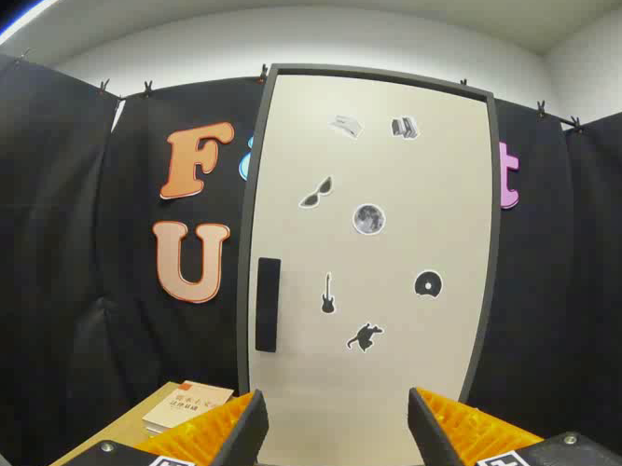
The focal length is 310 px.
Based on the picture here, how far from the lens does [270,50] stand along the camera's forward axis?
1.149 metres

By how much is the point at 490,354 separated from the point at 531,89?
1456mm

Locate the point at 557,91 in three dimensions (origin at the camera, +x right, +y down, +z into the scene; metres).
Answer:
(1.258, -0.940, 1.047)

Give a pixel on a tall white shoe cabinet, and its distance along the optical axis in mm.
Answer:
[374,275], 427 mm

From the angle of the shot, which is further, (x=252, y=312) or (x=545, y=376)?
(x=545, y=376)

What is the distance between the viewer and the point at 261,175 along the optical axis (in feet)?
1.476

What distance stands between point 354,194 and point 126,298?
40.60 inches

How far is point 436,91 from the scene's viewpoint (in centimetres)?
45.1

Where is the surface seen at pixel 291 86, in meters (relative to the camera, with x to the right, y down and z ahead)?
(-0.038, -0.286, 0.462)

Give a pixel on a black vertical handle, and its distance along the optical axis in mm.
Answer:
[267,304], 409 mm

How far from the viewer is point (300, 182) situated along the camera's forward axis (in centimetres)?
44.6

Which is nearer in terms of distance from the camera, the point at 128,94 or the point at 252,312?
the point at 252,312

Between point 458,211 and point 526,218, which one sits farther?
point 526,218

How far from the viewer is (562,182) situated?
2.924ft

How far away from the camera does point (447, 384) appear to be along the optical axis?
0.399m

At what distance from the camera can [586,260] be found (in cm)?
75.9

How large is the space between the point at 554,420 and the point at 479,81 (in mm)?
1687

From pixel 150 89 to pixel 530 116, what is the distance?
1698 mm

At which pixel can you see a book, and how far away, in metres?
[187,405], 0.589 metres

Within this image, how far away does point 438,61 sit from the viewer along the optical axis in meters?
1.116
